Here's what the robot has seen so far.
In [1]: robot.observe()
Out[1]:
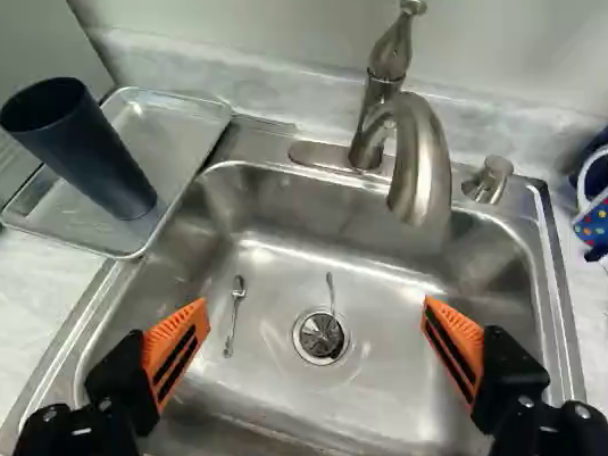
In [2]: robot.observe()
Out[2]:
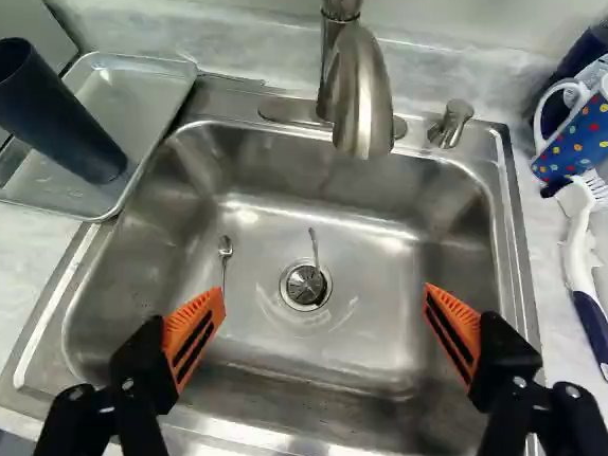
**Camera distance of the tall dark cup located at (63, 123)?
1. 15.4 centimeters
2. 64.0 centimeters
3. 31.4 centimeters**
3. 31.4 centimeters

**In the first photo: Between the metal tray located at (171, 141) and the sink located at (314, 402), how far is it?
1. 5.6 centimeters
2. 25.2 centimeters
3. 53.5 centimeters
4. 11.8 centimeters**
3. 53.5 centimeters

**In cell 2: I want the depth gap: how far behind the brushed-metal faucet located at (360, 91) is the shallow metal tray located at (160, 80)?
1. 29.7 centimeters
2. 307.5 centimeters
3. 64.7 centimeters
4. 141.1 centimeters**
1. 29.7 centimeters

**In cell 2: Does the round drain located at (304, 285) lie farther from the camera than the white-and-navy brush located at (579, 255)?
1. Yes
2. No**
1. Yes

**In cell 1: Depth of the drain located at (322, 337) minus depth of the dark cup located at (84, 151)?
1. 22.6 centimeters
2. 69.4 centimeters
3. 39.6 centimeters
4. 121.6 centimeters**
1. 22.6 centimeters

